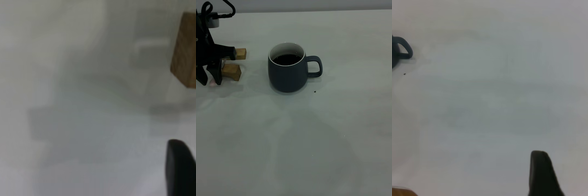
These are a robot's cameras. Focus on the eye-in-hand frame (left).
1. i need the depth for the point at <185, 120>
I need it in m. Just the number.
0.167
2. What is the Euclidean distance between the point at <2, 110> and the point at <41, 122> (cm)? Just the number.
2.6
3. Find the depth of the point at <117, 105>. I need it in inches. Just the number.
6.5
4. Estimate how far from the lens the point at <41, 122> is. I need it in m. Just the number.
0.170
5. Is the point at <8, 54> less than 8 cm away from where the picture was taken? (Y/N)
N
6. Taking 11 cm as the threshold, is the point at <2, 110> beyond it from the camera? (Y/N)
Y
